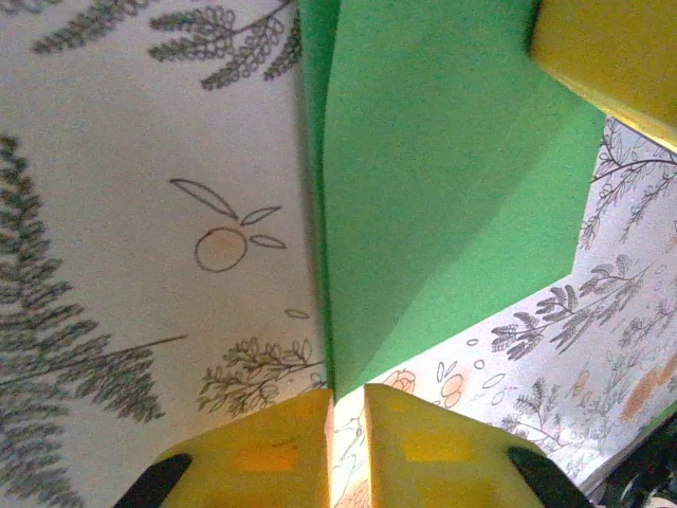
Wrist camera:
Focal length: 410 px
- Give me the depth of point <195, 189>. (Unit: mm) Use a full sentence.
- The distance between the lens and point <195, 189> is 62 mm.
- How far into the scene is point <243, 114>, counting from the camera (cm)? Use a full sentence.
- In camera coordinates, point <243, 114> has a depth of 6 cm.
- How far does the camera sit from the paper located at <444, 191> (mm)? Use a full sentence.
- The paper located at <444, 191> sits 91 mm from the camera.
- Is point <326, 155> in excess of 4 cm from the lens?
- yes
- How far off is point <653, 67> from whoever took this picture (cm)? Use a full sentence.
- Measured from the camera, point <653, 67> is 7 cm away.
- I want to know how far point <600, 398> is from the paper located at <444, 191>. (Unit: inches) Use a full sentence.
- From point <600, 398> to the paper located at <444, 191> it is 7 in.
